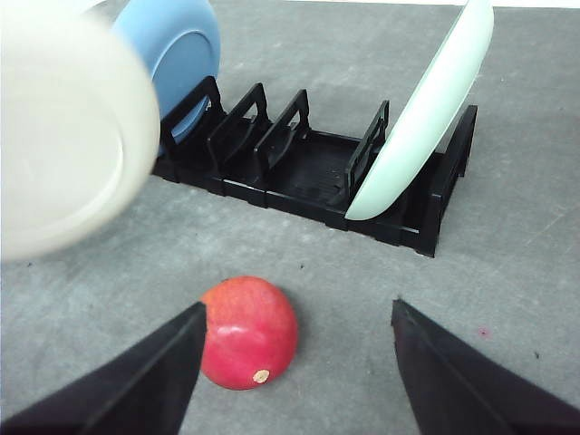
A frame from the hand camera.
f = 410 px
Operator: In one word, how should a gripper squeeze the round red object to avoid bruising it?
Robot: Gently
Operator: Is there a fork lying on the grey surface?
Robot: No, there is no fork on the grey surface.
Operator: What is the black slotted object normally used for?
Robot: It is normally used to hold dishes upright, for drying or storage.
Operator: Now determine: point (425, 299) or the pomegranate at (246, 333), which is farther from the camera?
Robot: Point (425, 299).
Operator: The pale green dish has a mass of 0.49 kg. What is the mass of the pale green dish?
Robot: 0.49 kg
